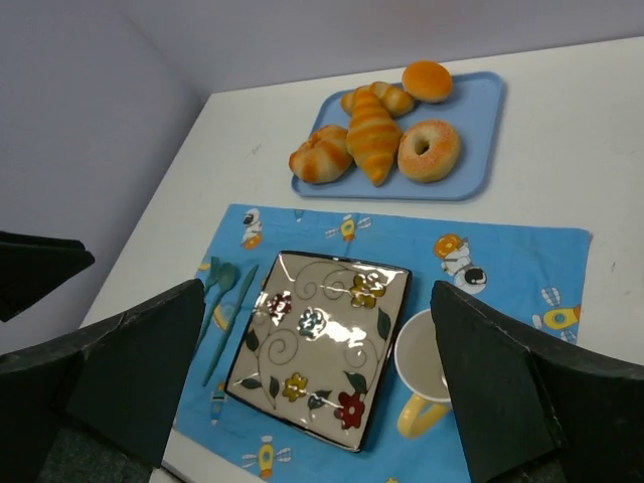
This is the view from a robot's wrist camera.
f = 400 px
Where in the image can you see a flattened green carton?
I can't see the flattened green carton here.
Give me the direct distance from the point at (x=533, y=341) to the plate located at (x=319, y=290). Tell me briefly.
About 44.8 centimetres.
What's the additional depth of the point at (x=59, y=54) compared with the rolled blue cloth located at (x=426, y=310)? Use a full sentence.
This image doesn't seem to have a rolled blue cloth in it.
camera distance: the point at (x=214, y=64) less than the point at (x=148, y=353)? Write 1 for yes and 0 for no.
0
